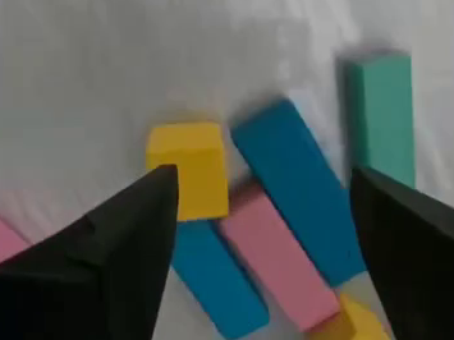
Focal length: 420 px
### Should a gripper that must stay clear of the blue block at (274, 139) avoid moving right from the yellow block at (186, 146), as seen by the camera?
yes

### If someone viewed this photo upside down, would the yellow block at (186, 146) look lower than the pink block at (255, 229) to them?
yes

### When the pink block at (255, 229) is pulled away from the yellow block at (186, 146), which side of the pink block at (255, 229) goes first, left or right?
right

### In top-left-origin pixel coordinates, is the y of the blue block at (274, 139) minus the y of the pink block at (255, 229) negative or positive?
negative

